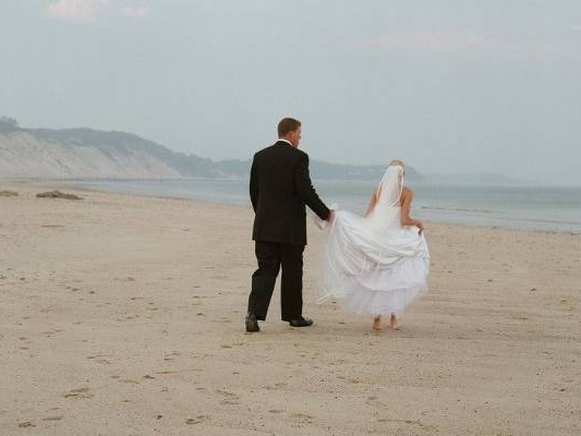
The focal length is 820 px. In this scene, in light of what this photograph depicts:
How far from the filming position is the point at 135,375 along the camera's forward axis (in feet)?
18.6

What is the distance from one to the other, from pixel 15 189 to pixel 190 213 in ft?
60.5

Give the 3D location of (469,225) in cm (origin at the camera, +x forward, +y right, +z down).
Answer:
(2881, 622, 25)

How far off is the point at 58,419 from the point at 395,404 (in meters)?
2.01

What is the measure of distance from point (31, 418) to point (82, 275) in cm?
628

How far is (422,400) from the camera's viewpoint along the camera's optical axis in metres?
5.22

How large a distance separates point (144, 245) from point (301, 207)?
750 centimetres

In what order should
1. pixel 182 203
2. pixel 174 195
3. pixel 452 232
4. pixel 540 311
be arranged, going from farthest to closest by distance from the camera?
pixel 174 195
pixel 182 203
pixel 452 232
pixel 540 311

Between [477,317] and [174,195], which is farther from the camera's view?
[174,195]

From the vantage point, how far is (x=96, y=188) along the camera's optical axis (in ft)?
198

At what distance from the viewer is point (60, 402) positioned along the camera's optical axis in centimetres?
499

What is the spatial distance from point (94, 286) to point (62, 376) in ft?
14.6

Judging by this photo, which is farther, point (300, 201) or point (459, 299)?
point (459, 299)

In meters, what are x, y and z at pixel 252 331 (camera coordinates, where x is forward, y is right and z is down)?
(7.49, -0.35, 1.04)

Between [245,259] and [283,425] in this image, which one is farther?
[245,259]

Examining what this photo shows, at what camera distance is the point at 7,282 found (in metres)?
9.71

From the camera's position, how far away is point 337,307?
9.11 metres

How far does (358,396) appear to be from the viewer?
208 inches

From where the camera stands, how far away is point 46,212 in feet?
68.9

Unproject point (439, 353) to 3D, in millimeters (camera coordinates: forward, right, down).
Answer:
(6658, 1202, 1093)

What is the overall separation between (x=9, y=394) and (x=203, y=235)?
12.3 m

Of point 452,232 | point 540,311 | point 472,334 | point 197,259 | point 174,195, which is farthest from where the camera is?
point 174,195

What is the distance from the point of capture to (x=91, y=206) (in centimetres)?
2520
